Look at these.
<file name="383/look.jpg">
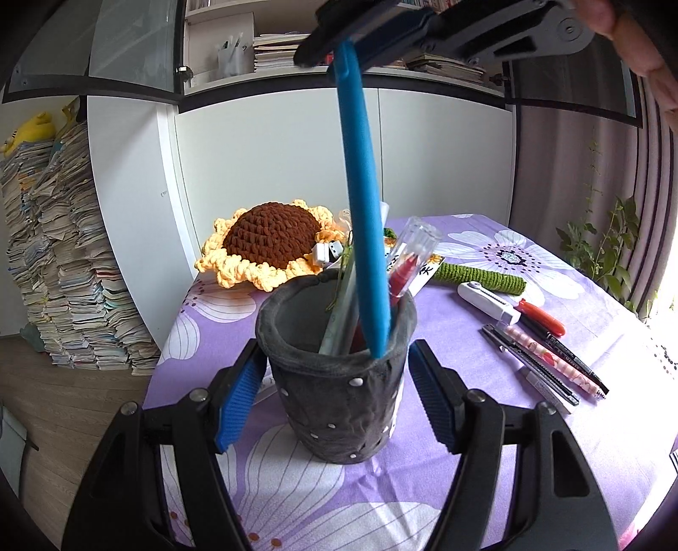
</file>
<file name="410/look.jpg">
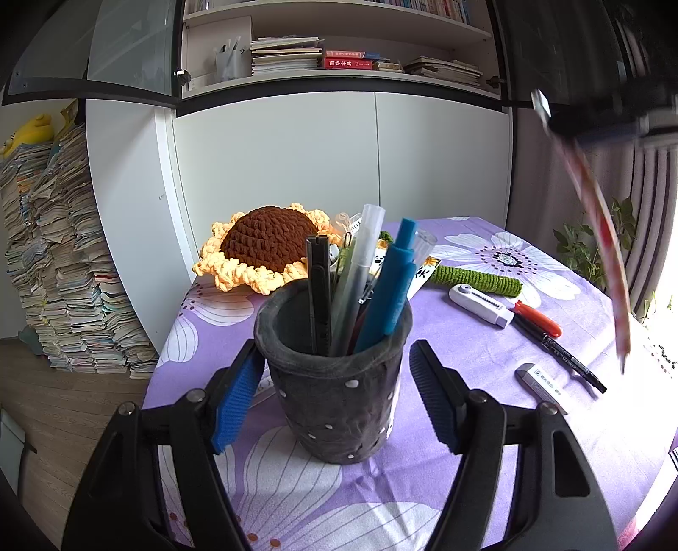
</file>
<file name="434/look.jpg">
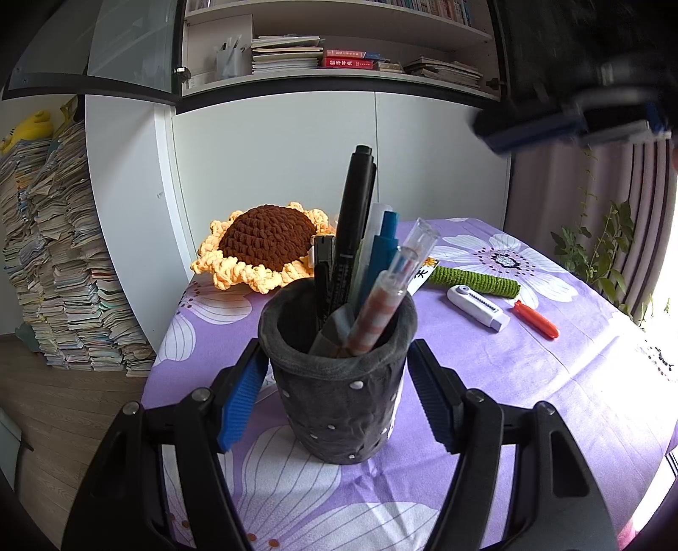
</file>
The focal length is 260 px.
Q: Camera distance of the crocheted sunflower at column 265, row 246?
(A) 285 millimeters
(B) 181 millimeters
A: (A) 285 millimeters
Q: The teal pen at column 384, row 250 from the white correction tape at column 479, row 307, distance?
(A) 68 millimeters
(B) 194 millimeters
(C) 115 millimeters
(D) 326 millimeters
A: (B) 194 millimeters
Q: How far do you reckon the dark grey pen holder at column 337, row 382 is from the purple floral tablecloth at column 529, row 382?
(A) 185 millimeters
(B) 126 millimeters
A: (A) 185 millimeters
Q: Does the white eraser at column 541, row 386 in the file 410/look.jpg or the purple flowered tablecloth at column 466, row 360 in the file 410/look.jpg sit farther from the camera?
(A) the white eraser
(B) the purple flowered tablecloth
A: (B) the purple flowered tablecloth
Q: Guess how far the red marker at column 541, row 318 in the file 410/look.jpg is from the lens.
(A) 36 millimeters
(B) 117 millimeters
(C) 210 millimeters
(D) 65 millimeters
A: (C) 210 millimeters
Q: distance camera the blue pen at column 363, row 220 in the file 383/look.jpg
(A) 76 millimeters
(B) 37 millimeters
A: (A) 76 millimeters
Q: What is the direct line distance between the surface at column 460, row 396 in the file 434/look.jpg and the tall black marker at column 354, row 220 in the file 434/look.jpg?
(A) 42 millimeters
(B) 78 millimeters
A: (B) 78 millimeters
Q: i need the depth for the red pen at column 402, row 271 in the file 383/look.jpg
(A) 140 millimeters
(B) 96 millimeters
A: (B) 96 millimeters
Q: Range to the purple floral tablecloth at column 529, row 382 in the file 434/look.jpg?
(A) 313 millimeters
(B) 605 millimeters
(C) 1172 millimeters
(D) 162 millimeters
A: (D) 162 millimeters
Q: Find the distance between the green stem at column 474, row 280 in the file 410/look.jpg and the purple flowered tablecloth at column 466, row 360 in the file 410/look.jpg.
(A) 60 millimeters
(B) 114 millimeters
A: (B) 114 millimeters
